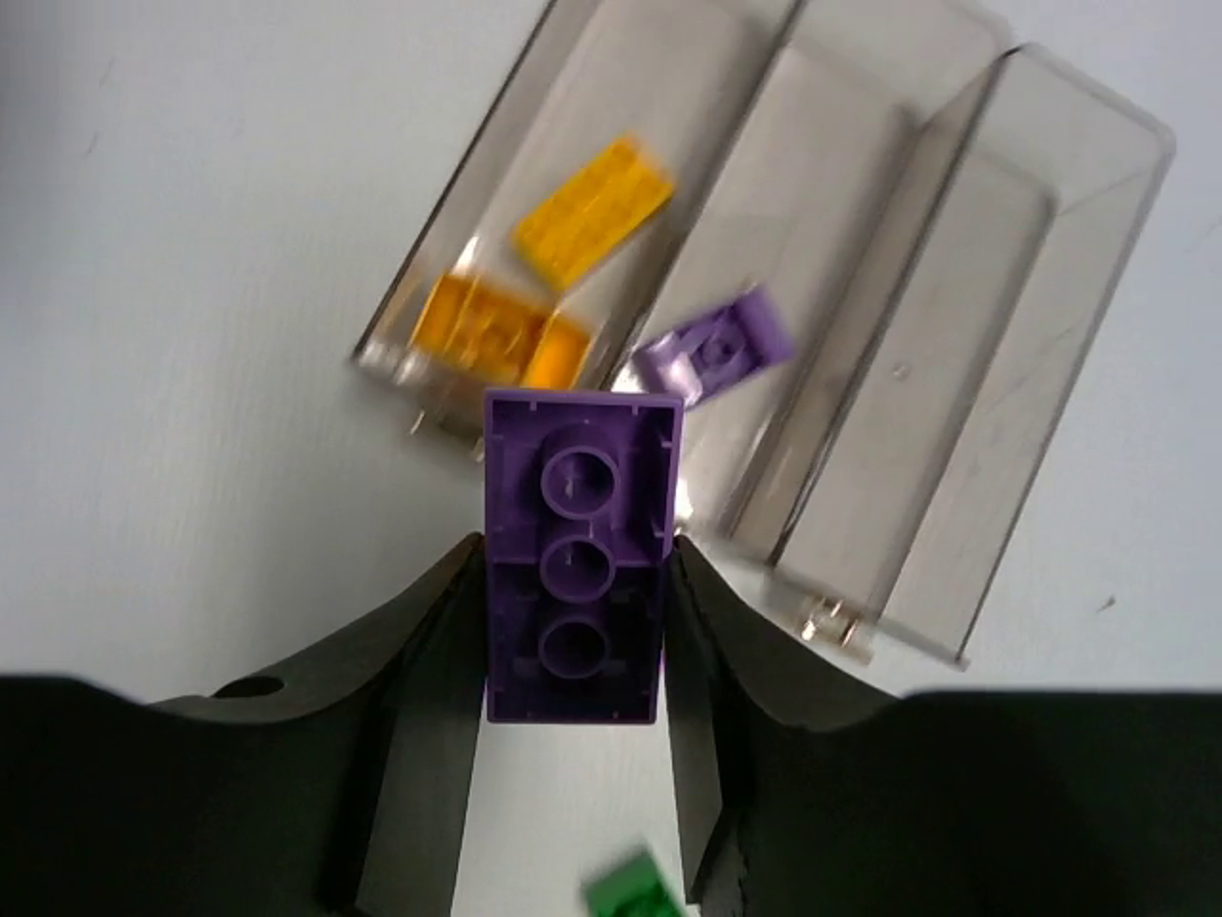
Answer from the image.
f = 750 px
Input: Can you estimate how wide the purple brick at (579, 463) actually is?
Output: Roughly 3.1 cm.
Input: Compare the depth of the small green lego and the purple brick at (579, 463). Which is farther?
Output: The small green lego.
